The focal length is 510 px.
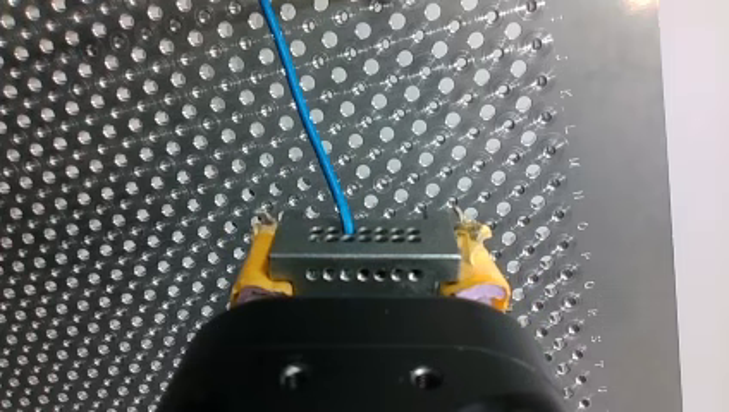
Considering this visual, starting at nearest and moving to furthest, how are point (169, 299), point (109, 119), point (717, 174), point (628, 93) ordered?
point (628, 93)
point (717, 174)
point (109, 119)
point (169, 299)

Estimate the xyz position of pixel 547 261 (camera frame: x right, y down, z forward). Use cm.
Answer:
(11.7, 3.2, 32.5)

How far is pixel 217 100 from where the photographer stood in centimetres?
32.4

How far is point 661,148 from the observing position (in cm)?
29.0

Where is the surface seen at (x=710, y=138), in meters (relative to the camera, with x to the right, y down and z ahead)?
(0.201, -0.042, 0.298)

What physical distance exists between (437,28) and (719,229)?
0.689 ft

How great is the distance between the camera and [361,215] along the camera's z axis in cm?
33.7

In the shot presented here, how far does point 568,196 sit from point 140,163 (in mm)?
277

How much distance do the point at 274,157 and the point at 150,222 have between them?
107 millimetres

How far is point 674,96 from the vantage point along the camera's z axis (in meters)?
0.29

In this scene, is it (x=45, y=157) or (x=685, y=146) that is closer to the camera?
(x=685, y=146)

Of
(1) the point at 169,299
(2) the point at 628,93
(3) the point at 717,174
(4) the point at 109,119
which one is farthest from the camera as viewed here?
(1) the point at 169,299

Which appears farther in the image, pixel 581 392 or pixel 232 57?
pixel 581 392

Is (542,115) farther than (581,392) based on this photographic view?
No

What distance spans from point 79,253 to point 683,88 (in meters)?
0.41

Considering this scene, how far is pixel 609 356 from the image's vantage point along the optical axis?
34.1 centimetres

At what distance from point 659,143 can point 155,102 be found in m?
0.30

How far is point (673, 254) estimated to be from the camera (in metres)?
0.31

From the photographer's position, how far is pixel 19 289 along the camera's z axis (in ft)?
1.33

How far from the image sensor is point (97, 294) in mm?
394

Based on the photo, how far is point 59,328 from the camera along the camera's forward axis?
412mm

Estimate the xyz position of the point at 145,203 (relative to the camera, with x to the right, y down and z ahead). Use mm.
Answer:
(-151, -6, 359)
